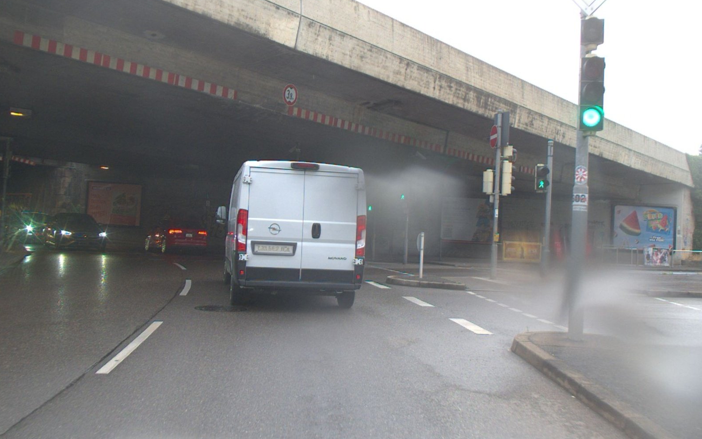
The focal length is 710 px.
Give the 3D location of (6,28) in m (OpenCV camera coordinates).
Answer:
(-6.94, -3.67, 14.24)

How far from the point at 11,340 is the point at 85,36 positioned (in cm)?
940

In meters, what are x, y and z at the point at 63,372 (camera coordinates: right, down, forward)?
(-2.62, 1.33, 6.49)

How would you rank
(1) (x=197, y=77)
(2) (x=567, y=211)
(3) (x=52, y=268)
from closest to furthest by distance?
(3) (x=52, y=268), (1) (x=197, y=77), (2) (x=567, y=211)

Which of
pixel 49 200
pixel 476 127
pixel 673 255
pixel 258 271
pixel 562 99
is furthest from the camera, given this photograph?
pixel 49 200

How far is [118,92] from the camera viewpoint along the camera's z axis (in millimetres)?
19119

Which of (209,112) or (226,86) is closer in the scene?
(226,86)

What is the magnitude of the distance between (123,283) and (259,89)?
7.57m

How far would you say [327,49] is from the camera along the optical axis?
1787 centimetres

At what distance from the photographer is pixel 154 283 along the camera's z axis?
1428cm

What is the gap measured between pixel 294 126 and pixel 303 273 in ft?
42.5

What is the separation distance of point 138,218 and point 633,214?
31085 millimetres

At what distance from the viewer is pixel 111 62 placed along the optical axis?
1607 cm

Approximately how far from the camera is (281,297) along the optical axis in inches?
438

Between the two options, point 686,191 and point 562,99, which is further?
point 686,191

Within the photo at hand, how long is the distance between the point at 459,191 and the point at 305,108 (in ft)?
82.7

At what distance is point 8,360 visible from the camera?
6971mm

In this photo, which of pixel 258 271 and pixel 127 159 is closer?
pixel 258 271

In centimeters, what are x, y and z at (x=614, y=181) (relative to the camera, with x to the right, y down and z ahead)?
(1472, -203, 4012)

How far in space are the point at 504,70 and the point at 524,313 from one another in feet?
48.8

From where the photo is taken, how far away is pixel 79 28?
607 inches

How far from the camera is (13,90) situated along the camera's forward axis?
1992 cm

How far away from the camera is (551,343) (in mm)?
8014
